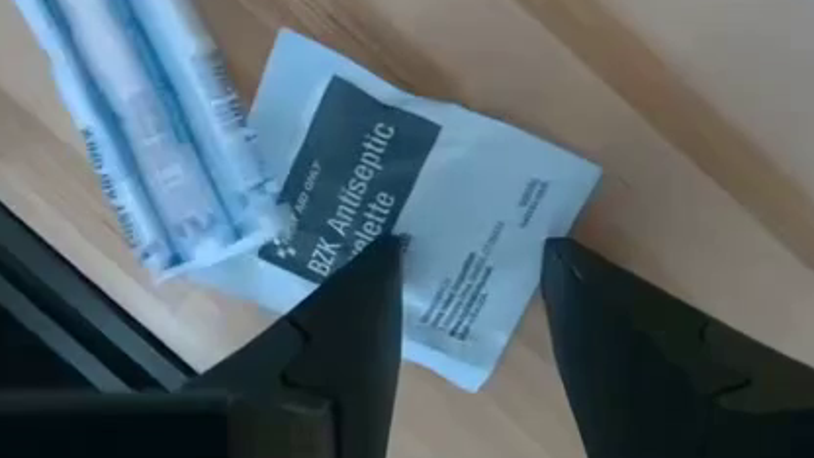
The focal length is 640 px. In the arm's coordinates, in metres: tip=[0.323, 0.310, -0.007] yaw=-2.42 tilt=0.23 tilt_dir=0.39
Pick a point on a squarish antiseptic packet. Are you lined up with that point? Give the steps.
Squarish antiseptic packet: pixel (415, 239)
Where the gripper would land: (481, 263)
Error right in the image ≈ -0.011 m
Error up in the image ≈ 0.006 m
Image right, in the arm's axes = (cos(yaw), sin(yaw)) = (cos(-2.42), sin(-2.42)) = (-0.751, -0.661)
Image up, in the arm's axes = (-sin(yaw), cos(yaw)) = (0.661, -0.751)
Move = error right · image right + error up · image up = -0.011 · (-0.751, -0.661) + 0.006 · (0.661, -0.751) = (0.012, 0.003) m
New position = tip + move = (0.323, 0.310) + (0.012, 0.003) = (0.335, 0.313) m
Distance to move = √(0.012² + 0.003²) = 0.012 m
Lined up (within 0.02 m)? 0.012 < 0.02, so yes
